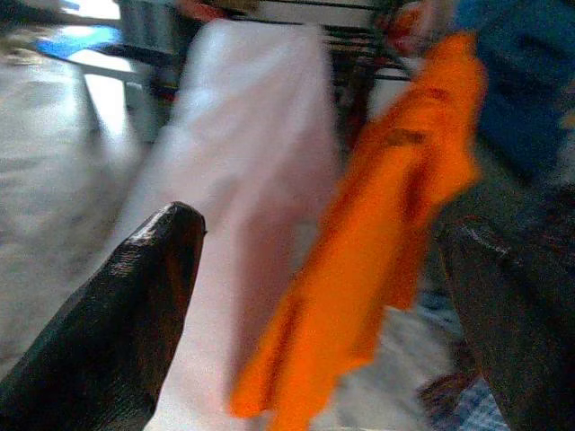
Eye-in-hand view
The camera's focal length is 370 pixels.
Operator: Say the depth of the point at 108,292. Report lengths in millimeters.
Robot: It's 61 mm away.
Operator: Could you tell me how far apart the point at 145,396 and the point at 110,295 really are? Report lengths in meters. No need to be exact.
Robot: 0.02 m or so.
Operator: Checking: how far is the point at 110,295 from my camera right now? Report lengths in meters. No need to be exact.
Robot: Somewhere near 0.06 m.
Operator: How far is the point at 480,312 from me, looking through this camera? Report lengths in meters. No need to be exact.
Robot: The depth is 0.08 m.
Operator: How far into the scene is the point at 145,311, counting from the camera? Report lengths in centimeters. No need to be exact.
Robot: Somewhere near 6 cm.
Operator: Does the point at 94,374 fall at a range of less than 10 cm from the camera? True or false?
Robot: true
